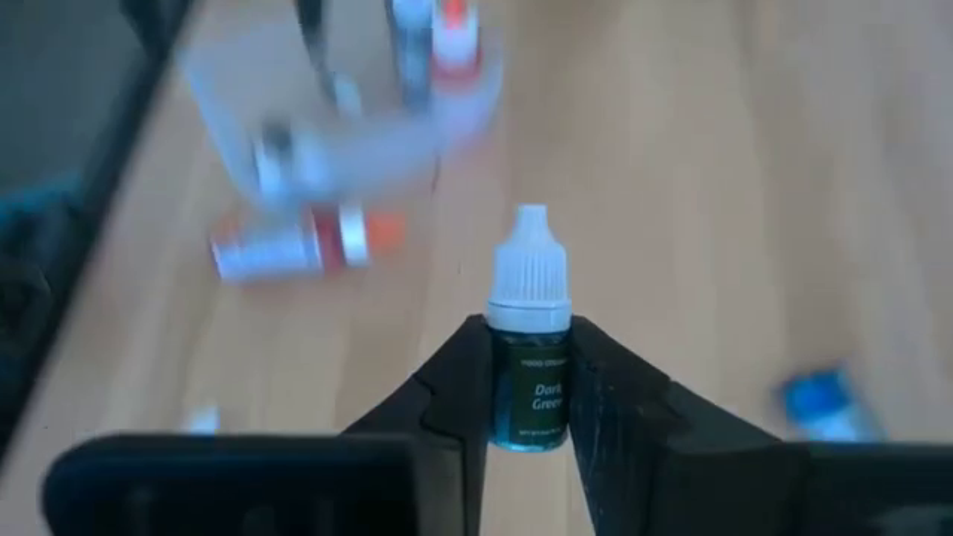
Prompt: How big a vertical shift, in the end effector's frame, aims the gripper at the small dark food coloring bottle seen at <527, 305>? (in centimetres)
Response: 1.5 cm up in the tool frame.

